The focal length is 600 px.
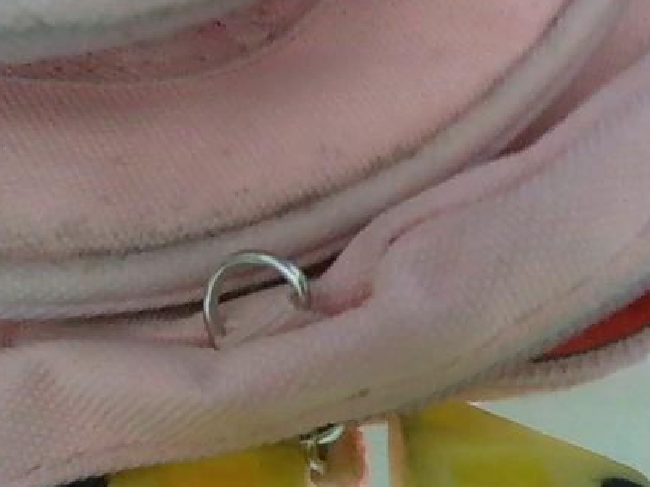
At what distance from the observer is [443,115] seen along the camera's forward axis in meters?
0.074

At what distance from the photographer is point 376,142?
7.4 centimetres

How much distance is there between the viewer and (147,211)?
72mm

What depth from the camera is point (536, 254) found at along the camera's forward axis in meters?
0.066

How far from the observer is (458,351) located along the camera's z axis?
0.066 meters

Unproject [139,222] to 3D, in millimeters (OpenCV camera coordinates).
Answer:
(-22, -3, 72)

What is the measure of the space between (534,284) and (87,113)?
0.056m

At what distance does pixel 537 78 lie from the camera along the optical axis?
2.86 inches

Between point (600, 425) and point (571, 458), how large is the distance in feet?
0.257

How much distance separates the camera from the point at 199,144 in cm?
7.4

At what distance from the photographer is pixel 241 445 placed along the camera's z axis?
0.218 feet

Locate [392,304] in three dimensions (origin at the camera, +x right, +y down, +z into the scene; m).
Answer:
(0.008, 0.007, 0.067)

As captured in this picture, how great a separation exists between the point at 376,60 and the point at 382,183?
0.051 feet

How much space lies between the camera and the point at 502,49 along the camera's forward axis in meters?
0.072

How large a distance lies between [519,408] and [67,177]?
111mm

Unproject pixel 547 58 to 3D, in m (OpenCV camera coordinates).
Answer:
(0.028, -0.023, 0.072)

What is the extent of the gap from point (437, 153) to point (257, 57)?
2.6 centimetres

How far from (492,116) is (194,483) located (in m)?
0.055
